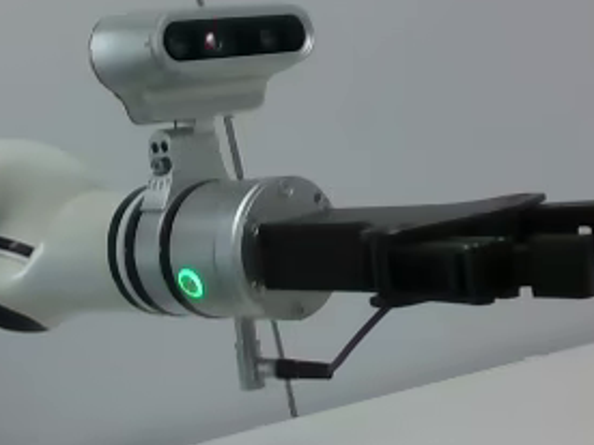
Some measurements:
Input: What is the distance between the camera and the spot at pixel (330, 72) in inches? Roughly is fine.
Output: 35in
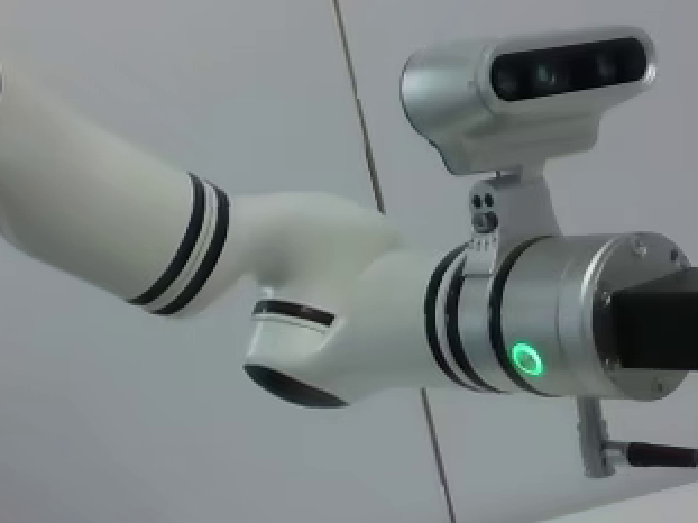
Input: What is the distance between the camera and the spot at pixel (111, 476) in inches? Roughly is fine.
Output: 34in
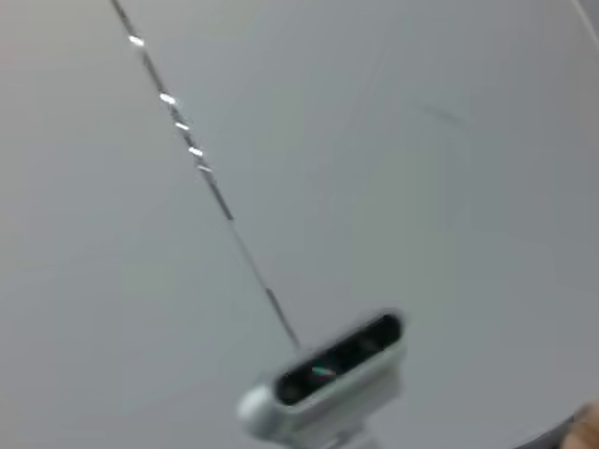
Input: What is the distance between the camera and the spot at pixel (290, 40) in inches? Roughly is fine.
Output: 36in
